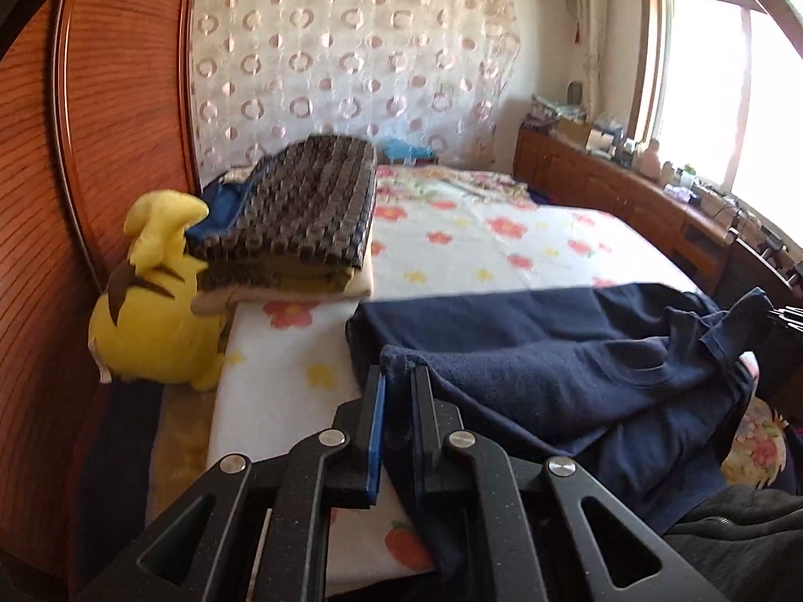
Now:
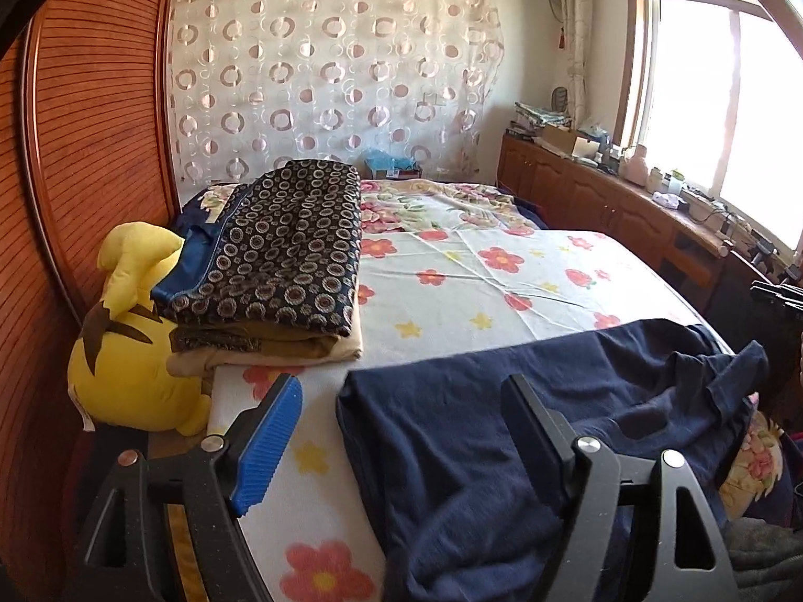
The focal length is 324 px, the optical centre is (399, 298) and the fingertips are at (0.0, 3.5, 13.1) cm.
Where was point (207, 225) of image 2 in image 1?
[236, 184]
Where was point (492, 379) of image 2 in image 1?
[490, 314]
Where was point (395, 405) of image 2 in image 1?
[400, 326]
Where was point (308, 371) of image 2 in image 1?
[322, 305]
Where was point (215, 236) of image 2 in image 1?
[243, 192]
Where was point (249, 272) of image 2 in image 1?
[274, 220]
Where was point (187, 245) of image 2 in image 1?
[217, 200]
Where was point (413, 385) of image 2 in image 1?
[417, 313]
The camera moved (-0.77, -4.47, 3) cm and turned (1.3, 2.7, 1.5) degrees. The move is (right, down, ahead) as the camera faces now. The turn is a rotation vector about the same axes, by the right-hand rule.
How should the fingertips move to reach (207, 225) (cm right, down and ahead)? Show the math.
Match in image 1: (236, 184)
Lens distortion: too large to triangulate
Depth ≈ 27.8 cm
Right of the camera ≈ -19.3 cm
Down from the camera ≈ -7.3 cm
From the fingertips = (right, down, depth) − fingertips = (-19.3, -7.3, 27.8) − (0.0, 3.5, 13.1) = (-19.3, -10.8, 14.7) cm
Would the fingertips close on that exact spot? no
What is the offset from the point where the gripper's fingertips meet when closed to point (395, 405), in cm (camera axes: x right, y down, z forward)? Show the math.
Match in image 1: (400, 326)
Lens distortion: small
Corrected for the turn = (400, 326) rotated by (-1.3, -2.7, -1.5) degrees = (386, 334)
Parallax in y = 334 − 405 = -71 px
Pixels from centre = 334 − 298 = 36 px
Depth = (focal length × move down − pixels from centre × move ahead) ÷ parallax = (324 × (-4.47) − 36 × 3) ÷ (-71) = (-1448.28 − 108) ÷ (-71) = -1556.28 ÷ (-71) = 21.9 cm
Right of the camera ≈ -0.3 cm
Down from the camera ≈ 7.5 cm
From the fingertips = (right, down, depth) − fingertips = (-0.3, 7.5, 21.9) − (0.0, 3.5, 13.1) = (-0.3, 4.0, 8.8) cm
Would the fingertips close on that exact spot? no
